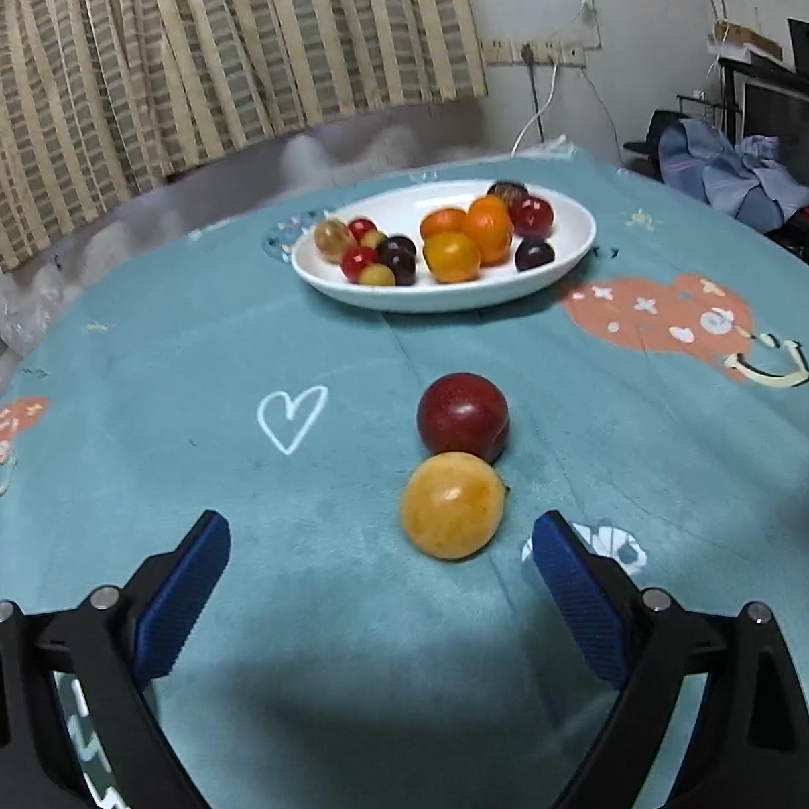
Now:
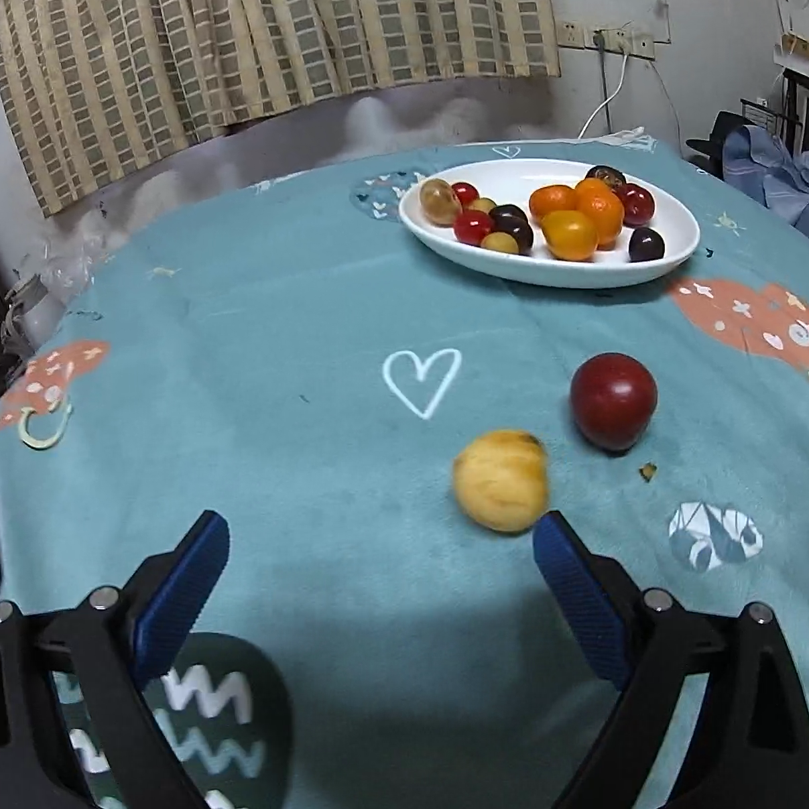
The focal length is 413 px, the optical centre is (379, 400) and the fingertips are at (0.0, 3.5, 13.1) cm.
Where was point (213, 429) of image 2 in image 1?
[120, 474]
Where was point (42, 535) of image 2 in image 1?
out of view
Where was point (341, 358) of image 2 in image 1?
[227, 403]
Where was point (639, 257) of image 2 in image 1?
[525, 268]
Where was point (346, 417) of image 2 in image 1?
[223, 458]
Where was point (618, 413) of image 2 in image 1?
[459, 435]
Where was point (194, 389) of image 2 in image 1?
[108, 439]
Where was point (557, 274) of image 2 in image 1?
[434, 299]
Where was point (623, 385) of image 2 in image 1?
[465, 405]
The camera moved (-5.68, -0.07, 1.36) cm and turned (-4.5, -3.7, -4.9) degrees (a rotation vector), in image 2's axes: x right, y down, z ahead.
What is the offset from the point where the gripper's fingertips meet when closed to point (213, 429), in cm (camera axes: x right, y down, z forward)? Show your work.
Same point in image 1: (120, 474)
Lens distortion: too large to triangulate
Estimated depth: about 21.7 cm
Right of the camera: about -9.3 cm
Down from the camera: about 1.7 cm
Offset = (right, down, depth) - fingertips = (-9.3, 1.7, 21.7) - (0.0, 3.5, 13.1) = (-9.3, -1.8, 8.6) cm
If I closed now, would that point be between the fingertips? no
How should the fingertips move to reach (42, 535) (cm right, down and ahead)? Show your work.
Same point in image 1: out of view, so can't triangulate
Estimated depth: about 17.4 cm
Right of the camera: about -20.0 cm
Down from the camera: about 8.0 cm
Offset = (right, down, depth) - fingertips = (-20.0, 8.0, 17.4) - (0.0, 3.5, 13.1) = (-20.0, 4.5, 4.3) cm
If I closed now, would that point be between the fingertips? no
